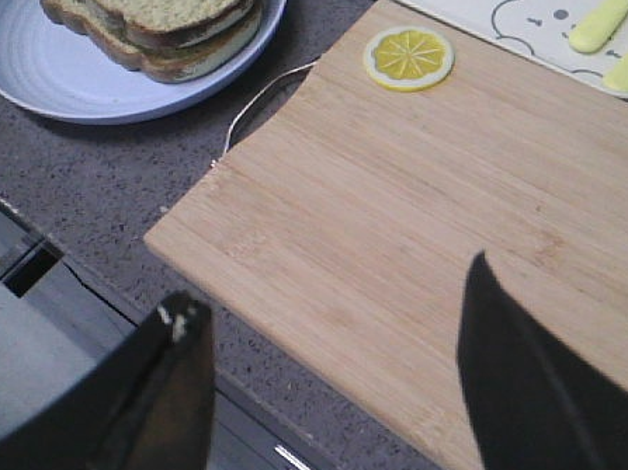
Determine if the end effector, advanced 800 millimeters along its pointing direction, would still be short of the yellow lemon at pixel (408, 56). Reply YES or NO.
NO.

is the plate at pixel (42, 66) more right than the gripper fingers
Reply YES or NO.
NO.

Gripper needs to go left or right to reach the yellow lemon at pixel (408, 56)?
right

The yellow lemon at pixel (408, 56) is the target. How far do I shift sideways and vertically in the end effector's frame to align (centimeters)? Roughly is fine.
right 5, down 3

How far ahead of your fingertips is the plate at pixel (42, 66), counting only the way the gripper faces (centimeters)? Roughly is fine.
39

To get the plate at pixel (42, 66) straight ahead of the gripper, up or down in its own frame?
down

